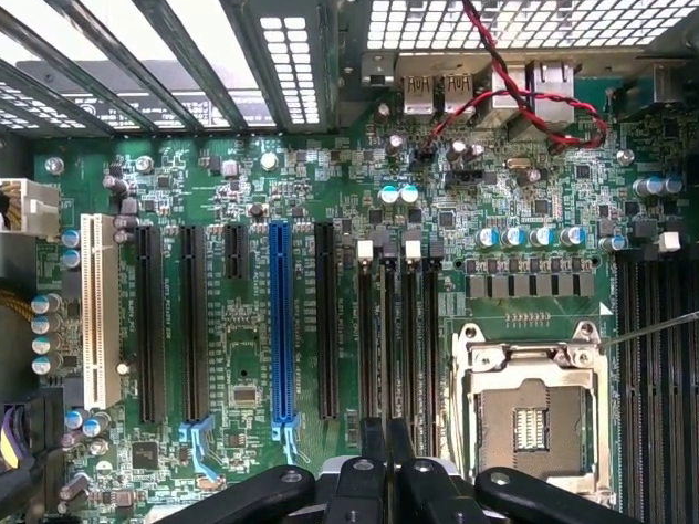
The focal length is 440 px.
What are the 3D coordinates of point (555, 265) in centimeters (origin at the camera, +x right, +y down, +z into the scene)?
(9.8, 0.2, 20.6)

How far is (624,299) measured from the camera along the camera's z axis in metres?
0.205

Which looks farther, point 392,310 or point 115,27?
point 392,310

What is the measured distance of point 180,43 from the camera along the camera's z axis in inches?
4.88

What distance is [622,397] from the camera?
20.6 cm

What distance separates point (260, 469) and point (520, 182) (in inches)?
7.18

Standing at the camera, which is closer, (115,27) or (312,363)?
(115,27)

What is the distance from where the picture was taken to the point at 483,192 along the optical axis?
20.7 cm

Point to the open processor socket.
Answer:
(532, 411)

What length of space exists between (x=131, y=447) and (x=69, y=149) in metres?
0.143

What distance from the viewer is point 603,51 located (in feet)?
0.568

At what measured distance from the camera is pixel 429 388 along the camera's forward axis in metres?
0.202

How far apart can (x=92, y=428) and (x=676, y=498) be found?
27.4 centimetres

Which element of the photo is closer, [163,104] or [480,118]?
[163,104]

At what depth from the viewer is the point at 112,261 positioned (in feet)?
0.643

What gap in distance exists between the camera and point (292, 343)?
0.660 feet

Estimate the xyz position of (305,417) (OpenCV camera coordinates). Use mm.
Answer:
(-20, 73, 203)
